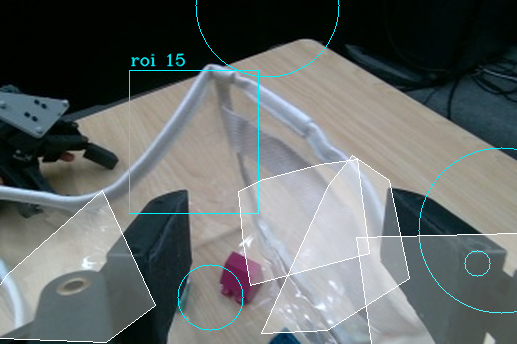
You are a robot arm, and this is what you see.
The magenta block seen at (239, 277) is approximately 37 millimeters in width.
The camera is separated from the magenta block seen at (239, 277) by 312 millimeters.
